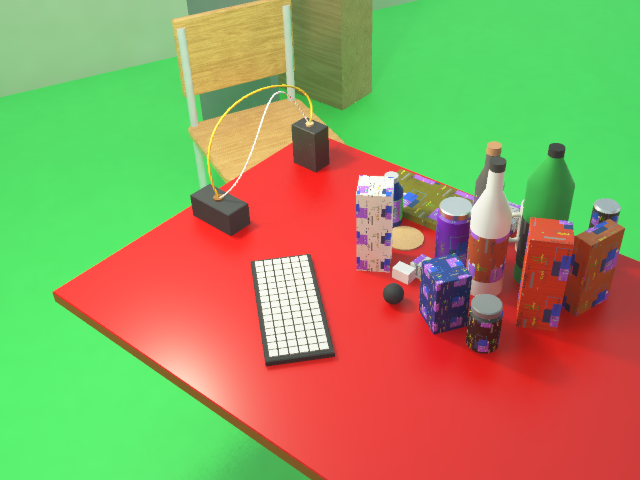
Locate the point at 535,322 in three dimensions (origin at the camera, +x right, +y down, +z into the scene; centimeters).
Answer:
(41.1, 15.7, 153.2)

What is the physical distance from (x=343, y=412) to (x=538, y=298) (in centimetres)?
42.4

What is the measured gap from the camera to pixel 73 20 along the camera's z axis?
403.0 centimetres

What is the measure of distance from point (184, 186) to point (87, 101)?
98.3 centimetres

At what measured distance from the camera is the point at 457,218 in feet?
5.228

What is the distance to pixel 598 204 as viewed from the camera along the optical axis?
5.350 feet

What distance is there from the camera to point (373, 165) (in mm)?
2022

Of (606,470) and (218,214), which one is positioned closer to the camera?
(606,470)

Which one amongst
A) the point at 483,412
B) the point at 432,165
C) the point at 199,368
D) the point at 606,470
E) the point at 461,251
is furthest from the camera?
the point at 432,165

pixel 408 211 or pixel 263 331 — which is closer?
pixel 263 331

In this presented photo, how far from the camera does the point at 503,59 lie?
4230 mm

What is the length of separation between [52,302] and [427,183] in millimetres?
1536

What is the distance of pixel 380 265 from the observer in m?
1.681

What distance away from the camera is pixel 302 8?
368.5 centimetres

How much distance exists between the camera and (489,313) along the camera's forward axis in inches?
56.39

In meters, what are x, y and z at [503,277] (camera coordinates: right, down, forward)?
(0.380, 0.078, 1.666)

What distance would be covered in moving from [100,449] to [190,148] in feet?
5.428
